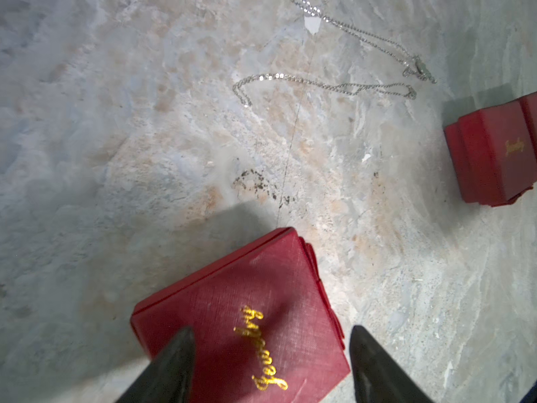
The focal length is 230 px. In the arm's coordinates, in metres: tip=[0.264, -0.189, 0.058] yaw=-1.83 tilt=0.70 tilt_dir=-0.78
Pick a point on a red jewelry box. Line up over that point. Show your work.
Red jewelry box: at (489, 139)
Where the gripper would land: (259, 321)
Error right in the image ~ 0.227 m
Error up in the image ~ 0.121 m
Image right, in the arm's axes = (cos(yaw), sin(yaw)) = (cos(-1.83), sin(-1.83)) = (-0.256, -0.967)
Image up, in the arm's axes = (-sin(yaw), cos(yaw)) = (0.967, -0.256)
Move = error right * image right + error up * image up = 0.227 * (-0.256, -0.967) + 0.121 * (0.967, -0.256) = (0.059, -0.250) m
Goal = tip + move = (0.264, -0.189) + (0.059, -0.250) = (0.323, -0.439) m
Distance to move = sqrt(0.059**2 + (-0.250)**2) = 0.257 m
Lined up before the move (within 0.02 m)? 0.257 >= 0.02, so no
